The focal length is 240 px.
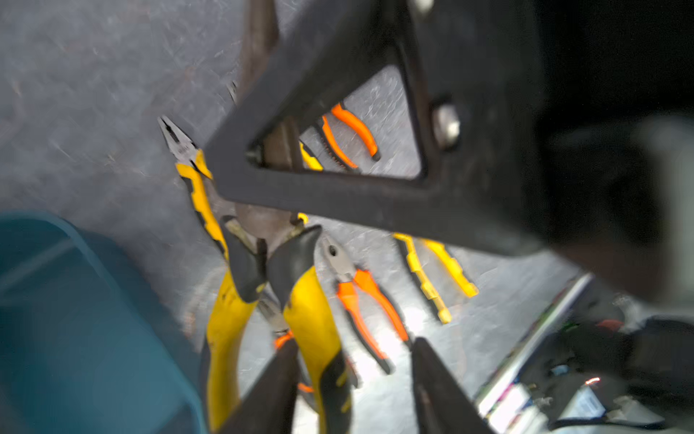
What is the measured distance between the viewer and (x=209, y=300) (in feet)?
0.850

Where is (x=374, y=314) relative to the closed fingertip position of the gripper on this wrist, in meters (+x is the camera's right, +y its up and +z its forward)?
(0.028, -0.060, 0.193)

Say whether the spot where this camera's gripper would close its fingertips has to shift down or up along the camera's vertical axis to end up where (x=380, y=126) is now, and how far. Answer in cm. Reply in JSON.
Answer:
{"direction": "up", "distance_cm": 16.2}

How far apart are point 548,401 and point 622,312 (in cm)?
17.2

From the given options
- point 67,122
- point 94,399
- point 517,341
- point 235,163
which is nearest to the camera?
point 235,163

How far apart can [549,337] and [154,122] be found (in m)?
0.548

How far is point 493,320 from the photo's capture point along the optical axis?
31.6cm

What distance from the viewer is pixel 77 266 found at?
0.239 meters

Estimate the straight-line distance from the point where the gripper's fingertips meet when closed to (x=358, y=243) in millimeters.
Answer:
204

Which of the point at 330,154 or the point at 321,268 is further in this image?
the point at 330,154

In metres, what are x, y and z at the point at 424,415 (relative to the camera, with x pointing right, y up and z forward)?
(0.024, -0.061, 0.079)

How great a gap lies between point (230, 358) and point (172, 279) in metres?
0.223

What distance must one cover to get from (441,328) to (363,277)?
0.385ft

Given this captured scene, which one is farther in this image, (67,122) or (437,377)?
(67,122)

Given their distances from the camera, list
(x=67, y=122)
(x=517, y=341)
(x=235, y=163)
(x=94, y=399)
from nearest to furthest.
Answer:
(x=235, y=163) → (x=94, y=399) → (x=67, y=122) → (x=517, y=341)

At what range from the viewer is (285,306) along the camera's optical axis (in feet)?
0.242

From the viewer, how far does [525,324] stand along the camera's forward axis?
0.323 meters

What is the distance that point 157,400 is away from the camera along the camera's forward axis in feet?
0.770

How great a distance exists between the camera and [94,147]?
0.263 m

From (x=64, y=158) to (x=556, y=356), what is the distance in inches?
24.02

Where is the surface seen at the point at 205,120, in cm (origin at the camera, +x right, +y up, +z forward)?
(-17.2, 10.4, 28.9)

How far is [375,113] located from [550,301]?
341 millimetres

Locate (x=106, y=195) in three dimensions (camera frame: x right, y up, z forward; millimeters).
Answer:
(-259, 18, 258)

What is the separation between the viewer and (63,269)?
237 millimetres

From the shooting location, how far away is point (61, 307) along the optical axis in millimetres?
232

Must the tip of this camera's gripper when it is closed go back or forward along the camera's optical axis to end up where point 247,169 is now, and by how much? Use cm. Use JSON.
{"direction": "back", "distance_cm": 3.2}

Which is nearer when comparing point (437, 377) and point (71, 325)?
point (437, 377)
